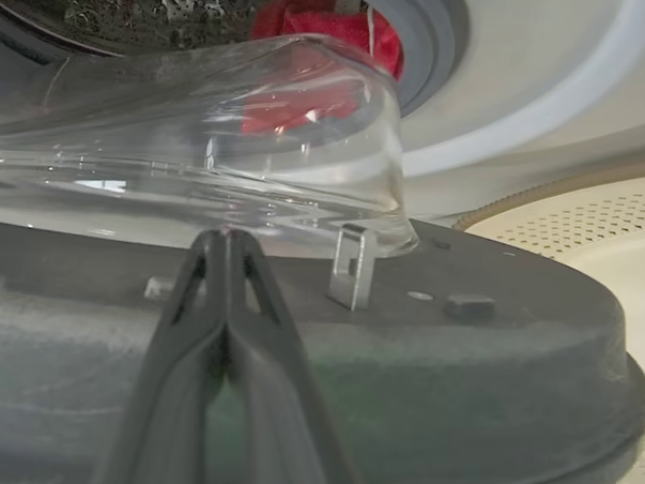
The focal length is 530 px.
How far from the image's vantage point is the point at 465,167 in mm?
391

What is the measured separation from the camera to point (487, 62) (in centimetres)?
25.2

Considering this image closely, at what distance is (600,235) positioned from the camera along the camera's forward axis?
0.42 m

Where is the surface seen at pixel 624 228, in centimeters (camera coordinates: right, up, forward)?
(20.0, 0.9, 40.5)

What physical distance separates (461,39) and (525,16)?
2.6 cm

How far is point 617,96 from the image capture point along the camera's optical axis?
26.6 centimetres

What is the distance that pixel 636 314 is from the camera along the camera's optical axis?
1.681ft

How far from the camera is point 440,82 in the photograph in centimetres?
27.0

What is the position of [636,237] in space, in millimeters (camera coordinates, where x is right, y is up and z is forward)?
(210, 4, 409)

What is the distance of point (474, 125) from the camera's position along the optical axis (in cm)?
32.1

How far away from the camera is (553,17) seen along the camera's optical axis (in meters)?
0.21

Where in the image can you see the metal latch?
[354,267]
